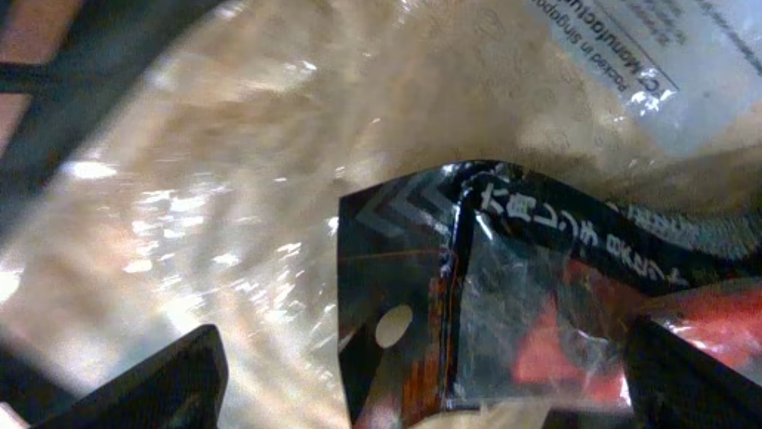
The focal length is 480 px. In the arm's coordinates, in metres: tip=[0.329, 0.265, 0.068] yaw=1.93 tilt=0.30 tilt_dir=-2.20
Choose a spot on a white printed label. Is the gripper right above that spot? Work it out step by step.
White printed label: at (666, 21)
Spot straight below the gripper: (452, 263)
Offset right in the picture ~ 0.053 m
Offset up in the picture ~ 0.067 m
Picture right, in the arm's axes = (cos(yaw), sin(yaw)) = (cos(1.93), sin(1.93)) = (-0.352, 0.936)
Picture up, in the arm's axes = (-sin(yaw), cos(yaw)) = (-0.936, -0.352)
Move = offset right * picture right + offset up * picture up = 0.053 * (-0.352, 0.936) + 0.067 * (-0.936, -0.352) = (-0.081, 0.026) m
New position = tip + move = (0.329, 0.265) + (-0.081, 0.026) = (0.248, 0.291) m
Length of the move = sqrt((-0.081)**2 + 0.026**2) = 0.085 m
Lined up (within 0.02 m)? 0.085 >= 0.02, so no
